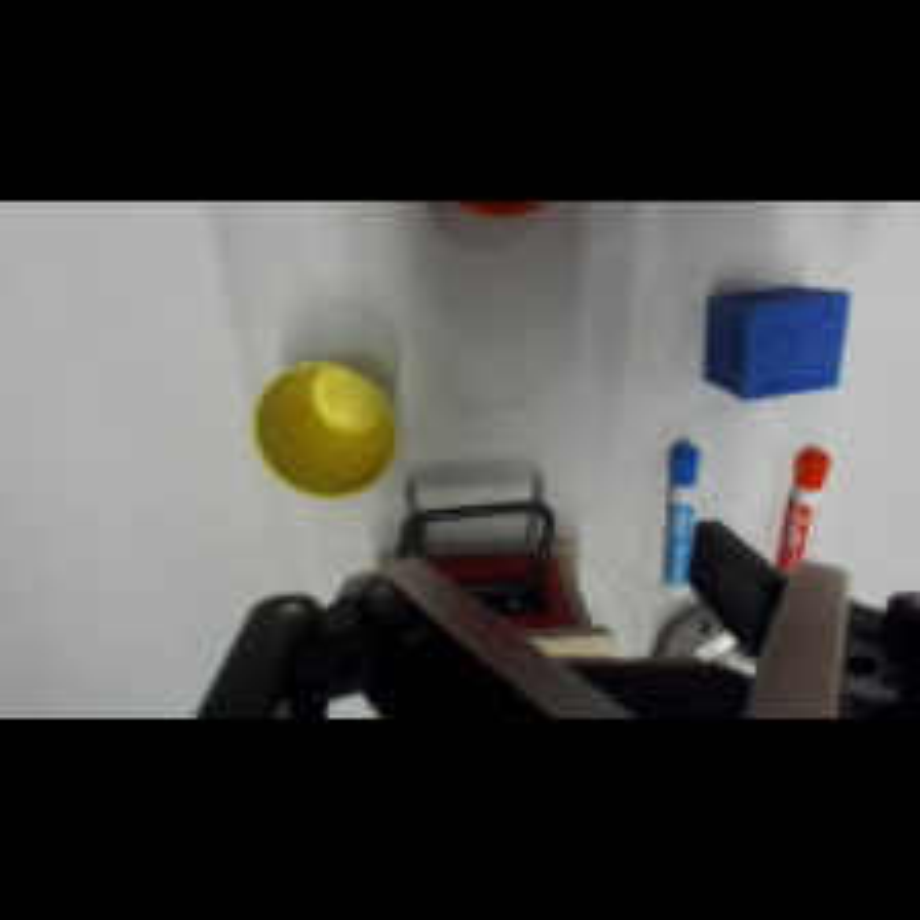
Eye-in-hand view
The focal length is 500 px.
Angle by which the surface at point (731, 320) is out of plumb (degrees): 1
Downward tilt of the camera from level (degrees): 70
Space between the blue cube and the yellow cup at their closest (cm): 20
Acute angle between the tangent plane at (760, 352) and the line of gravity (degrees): 83
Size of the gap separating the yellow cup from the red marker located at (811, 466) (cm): 28
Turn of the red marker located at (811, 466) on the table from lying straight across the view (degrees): 88
